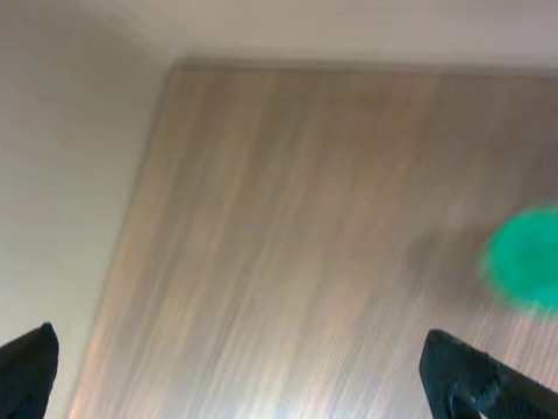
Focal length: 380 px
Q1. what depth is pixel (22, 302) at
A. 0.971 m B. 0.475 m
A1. B

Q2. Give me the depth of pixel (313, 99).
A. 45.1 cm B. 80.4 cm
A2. A

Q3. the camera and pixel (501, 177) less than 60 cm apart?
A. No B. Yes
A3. B

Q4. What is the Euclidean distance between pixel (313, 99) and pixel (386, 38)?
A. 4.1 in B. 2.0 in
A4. A

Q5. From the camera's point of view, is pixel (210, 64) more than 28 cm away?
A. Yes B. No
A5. A

